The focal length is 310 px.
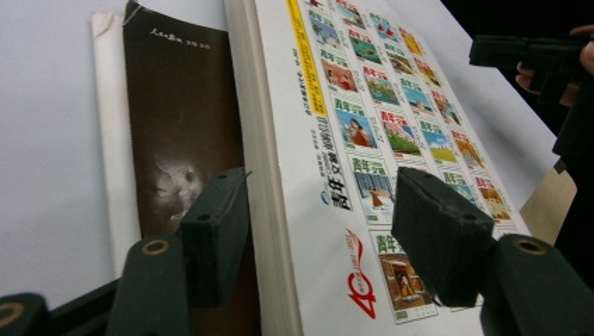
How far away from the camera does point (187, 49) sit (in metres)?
0.168

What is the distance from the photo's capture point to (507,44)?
310 millimetres

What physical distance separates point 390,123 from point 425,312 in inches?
4.80

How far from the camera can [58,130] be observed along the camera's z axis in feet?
0.395

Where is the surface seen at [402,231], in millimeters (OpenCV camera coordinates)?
(32, 19, 92)

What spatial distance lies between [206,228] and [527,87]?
0.378 m

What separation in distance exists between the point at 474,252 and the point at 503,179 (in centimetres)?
26.8

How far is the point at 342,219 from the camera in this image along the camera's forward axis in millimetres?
141

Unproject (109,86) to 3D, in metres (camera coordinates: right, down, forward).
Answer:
(-0.084, -0.037, 0.135)

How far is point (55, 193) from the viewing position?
110 mm

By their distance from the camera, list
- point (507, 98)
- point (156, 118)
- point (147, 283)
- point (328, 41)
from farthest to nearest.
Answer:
point (507, 98) → point (328, 41) → point (156, 118) → point (147, 283)

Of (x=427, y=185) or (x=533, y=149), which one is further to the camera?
(x=533, y=149)

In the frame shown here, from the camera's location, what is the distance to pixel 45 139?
11.7cm

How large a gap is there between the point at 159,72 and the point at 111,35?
2.9 centimetres

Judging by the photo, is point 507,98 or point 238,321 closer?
point 238,321

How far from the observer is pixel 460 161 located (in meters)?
0.244

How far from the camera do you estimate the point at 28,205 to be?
10.4cm
